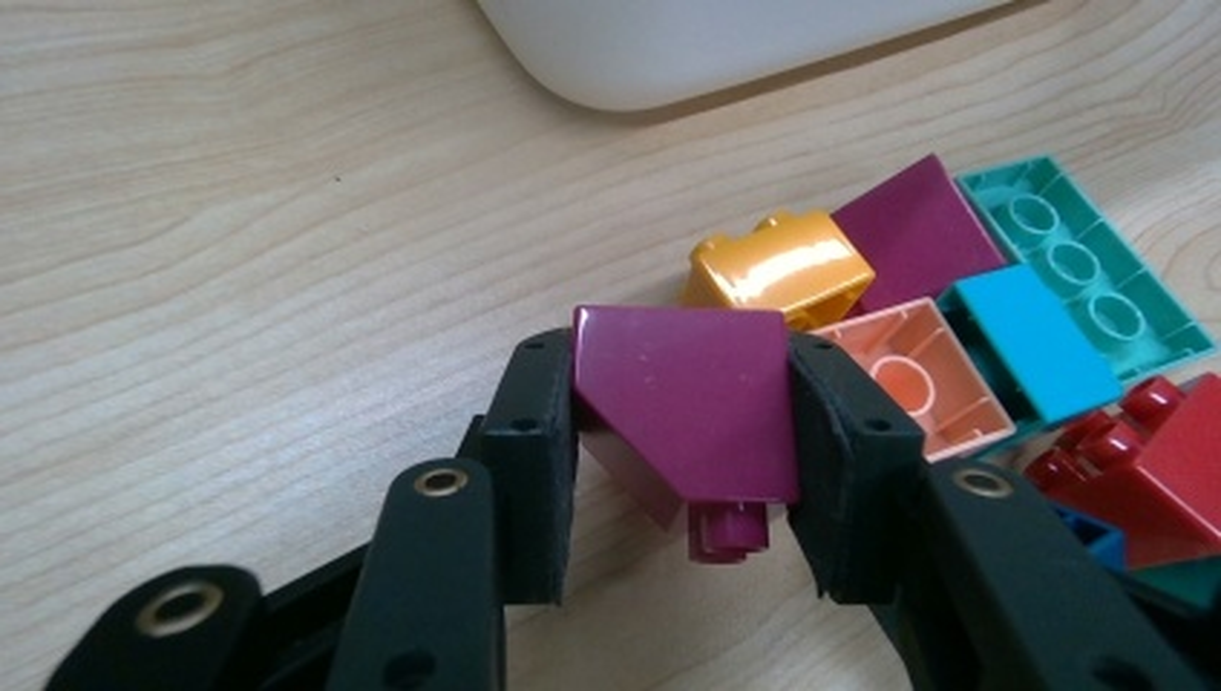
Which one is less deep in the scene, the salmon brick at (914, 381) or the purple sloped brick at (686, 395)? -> The purple sloped brick is the nearer one.
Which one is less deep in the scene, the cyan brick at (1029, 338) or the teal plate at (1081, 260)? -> The cyan brick is the nearer one.
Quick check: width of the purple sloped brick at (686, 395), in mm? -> Around 31 mm, I'd say.
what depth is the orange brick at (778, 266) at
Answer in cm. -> 12.1 cm.
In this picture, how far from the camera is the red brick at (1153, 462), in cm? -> Approximately 10.9 cm.
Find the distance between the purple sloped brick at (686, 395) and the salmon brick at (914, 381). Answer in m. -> It comes to 0.062 m.
